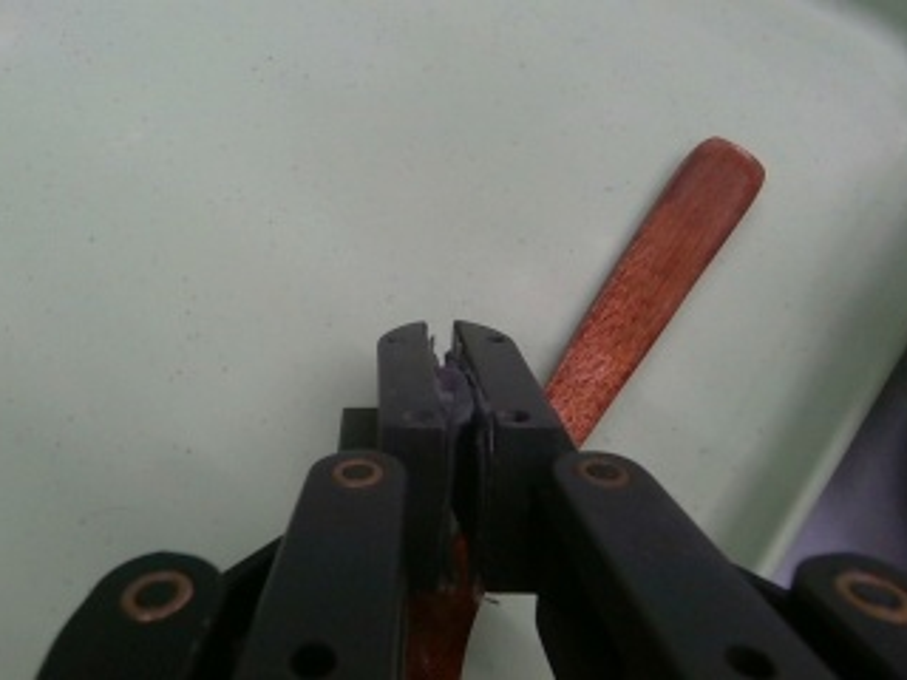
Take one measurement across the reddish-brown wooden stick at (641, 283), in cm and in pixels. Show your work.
True span ≈ 1.4 cm
Edge pixels: (616, 267), (675, 306)
Span in the image = √((675 - 616)² + (306 - 267)²) = 71 px
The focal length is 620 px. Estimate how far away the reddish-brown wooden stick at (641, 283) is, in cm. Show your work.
Distance from the camera = focal length × true span / span in the image = 620 × 1.4 / 71 = 12.2 cm
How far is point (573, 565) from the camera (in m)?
0.06
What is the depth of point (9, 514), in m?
0.12
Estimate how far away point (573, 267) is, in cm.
12.9
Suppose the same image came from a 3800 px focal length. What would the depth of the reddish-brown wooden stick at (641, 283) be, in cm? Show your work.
Distance from the camera = focal length × true span / span in the image = 3800 × 1.4 / 71 = 74.9 cm
